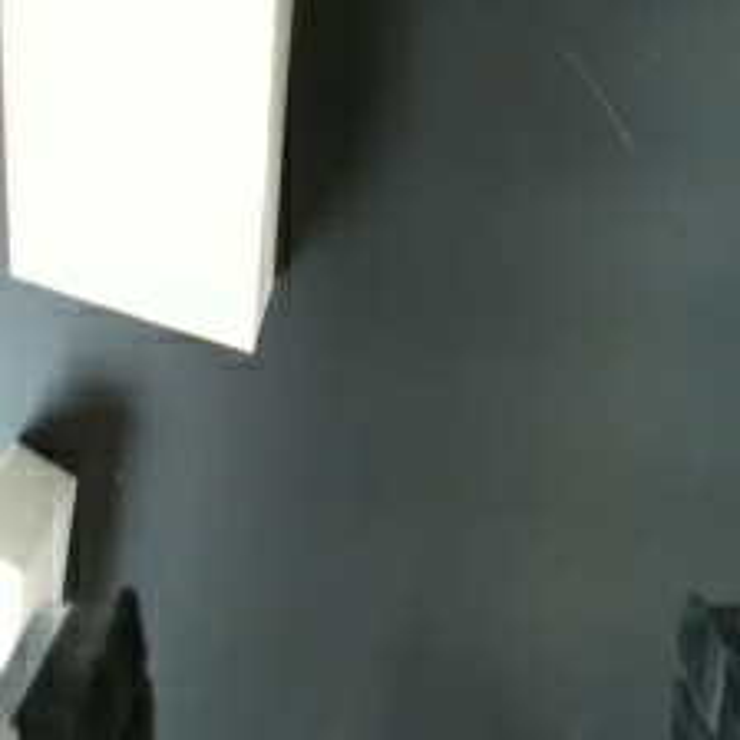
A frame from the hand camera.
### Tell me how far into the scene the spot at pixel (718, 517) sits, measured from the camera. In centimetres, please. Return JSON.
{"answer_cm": 17.9}

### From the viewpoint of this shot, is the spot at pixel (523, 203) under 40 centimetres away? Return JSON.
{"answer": true}

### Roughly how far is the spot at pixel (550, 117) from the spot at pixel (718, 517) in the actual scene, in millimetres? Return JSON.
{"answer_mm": 101}

